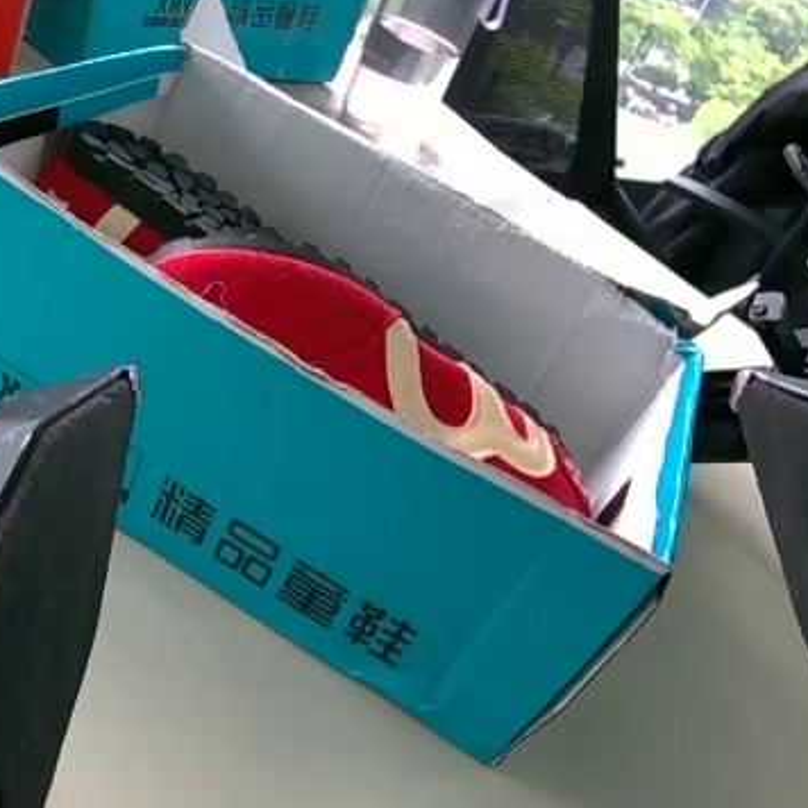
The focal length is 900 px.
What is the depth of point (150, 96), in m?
0.304
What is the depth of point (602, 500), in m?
0.273
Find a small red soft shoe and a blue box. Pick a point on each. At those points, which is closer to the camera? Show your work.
Small red soft shoe: at (323, 314), depth ≈ 24.6 cm
Blue box: at (427, 575), depth ≈ 20.1 cm
Depths: 20.1 < 24.6
Closer: blue box
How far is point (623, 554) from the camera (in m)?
0.182
